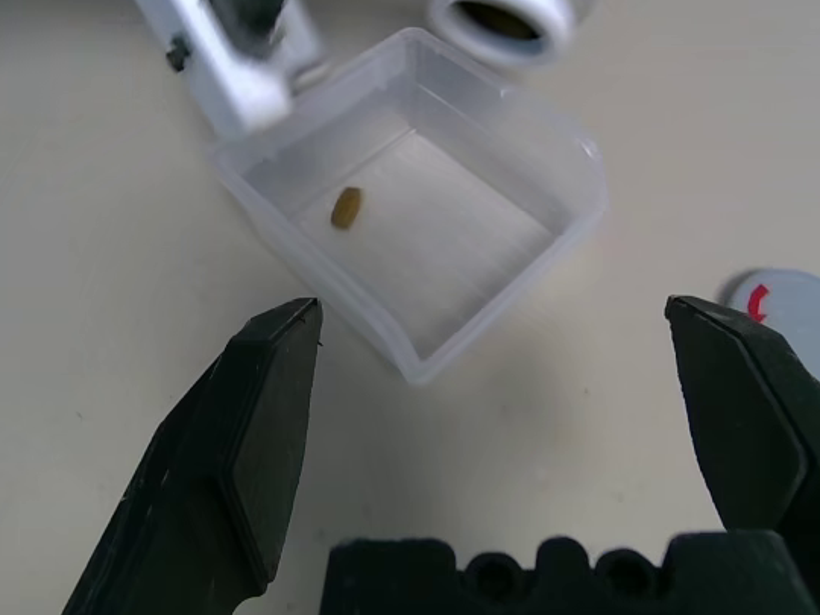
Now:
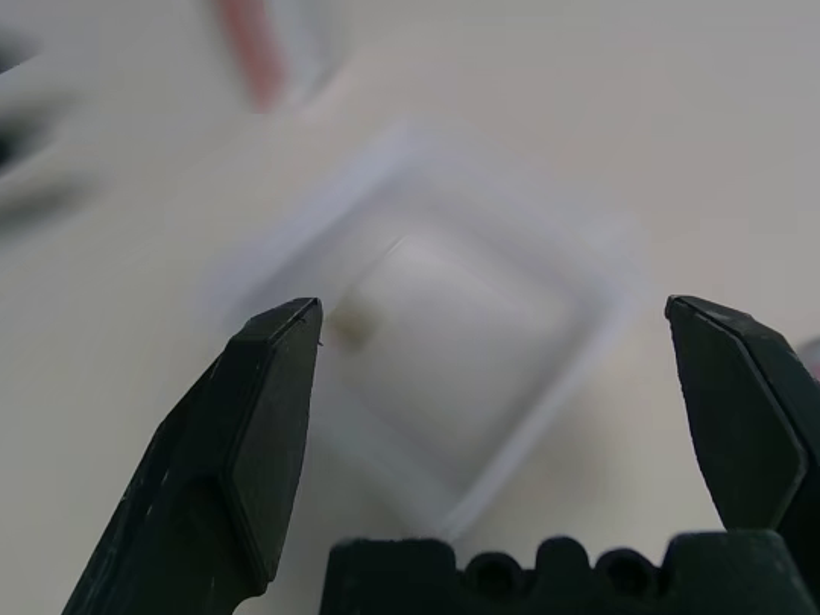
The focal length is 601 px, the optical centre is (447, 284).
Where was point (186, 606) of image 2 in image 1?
on the gripper
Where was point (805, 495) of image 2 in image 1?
on the gripper
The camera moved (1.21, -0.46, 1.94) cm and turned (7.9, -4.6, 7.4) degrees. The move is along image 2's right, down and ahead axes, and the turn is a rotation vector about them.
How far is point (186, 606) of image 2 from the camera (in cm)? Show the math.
Match in image 1: it moves with the camera, so can't triangulate
Estimated depth ≈ 7.5 cm
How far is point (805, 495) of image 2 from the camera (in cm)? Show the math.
Match in image 1: it moves with the camera, so can't triangulate
Estimated depth ≈ 7.5 cm
